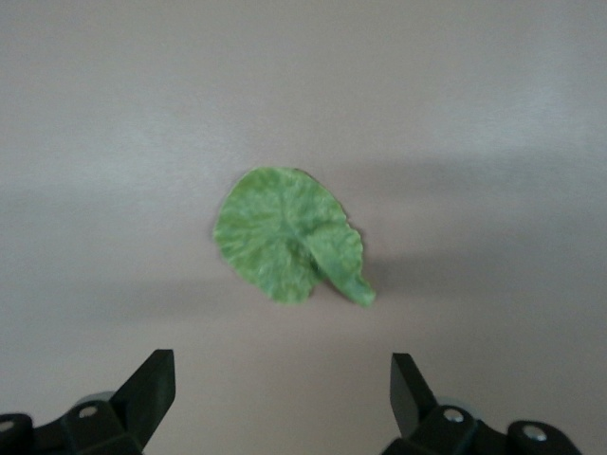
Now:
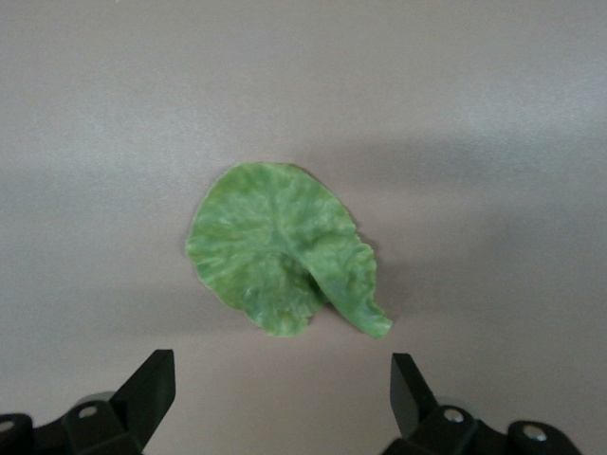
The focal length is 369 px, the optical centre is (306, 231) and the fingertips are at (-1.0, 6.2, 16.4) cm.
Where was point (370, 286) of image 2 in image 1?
[358, 264]
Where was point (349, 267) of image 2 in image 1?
[341, 249]
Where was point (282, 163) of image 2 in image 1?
[289, 167]
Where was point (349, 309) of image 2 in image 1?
[341, 282]
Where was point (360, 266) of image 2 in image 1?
[350, 248]
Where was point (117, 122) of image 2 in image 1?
[160, 136]
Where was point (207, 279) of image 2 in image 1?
[229, 259]
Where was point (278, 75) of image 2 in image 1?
[286, 100]
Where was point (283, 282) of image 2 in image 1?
[289, 261]
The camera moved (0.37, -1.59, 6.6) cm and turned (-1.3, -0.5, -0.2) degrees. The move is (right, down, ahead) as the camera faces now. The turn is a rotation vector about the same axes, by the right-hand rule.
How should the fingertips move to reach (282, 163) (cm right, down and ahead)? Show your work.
In image 1: (289, 167)
Lens distortion: small
Corrected for the turn = (289, 167) rotated by (1.3, 0.5, 0.2) degrees = (292, 158)
Shift in x = 292 - 282 = 10 px
Pixels from centre = 292 - 306 = -14 px
Depth = (focal length · move right - pixels from centre · move ahead) / shift = (369 · 0.37 - (-14) · 6.6) / 10 = (136.53 - (-92.4)) / 10 = 228.93 / 10 = 22.9 cm
Right of the camera = (x - centre x) · depth / focal length = (282 - 306) · 22.9 / 369 = -1.5 cm
Down from the camera = (y - centre y) · depth / focal length = (163 - 231) · 22.9 / 369 = -4.2 cm
Offset = (right, down, depth) - fingertips = (-1.5, -4.2, 22.9) - (-1.0, 6.2, 16.4) = (-0.5, -10.4, 6.5) cm
If I closed now, would that point be between the fingertips? no
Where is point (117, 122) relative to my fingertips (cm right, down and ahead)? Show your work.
In image 1: (160, 136)
Lens distortion: small
Corrected for the turn = (160, 136) rotated by (1.3, 0.5, 0.2) degrees = (163, 127)
Shift in x = 163 - 117 = 46 px
Pixels from centre = 163 - 306 = -143 px
Depth = (focal length · move right - pixels from centre · move ahead) / shift = (369 · 0.37 - (-143) · 6.6) / 46 = (136.53 - (-943.8)) / 46 = 1080.33 / 46 = 23.5 cm
Right of the camera ≈ -12.2 cm
Down from the camera ≈ -7.0 cm
Offset = (right, down, depth) - fingertips = (-12.2, -7.0, 23.5) - (-1.0, 6.2, 16.4) = (-11.2, -13.2, 7.1) cm
If I closed now, would that point be between the fingertips? no
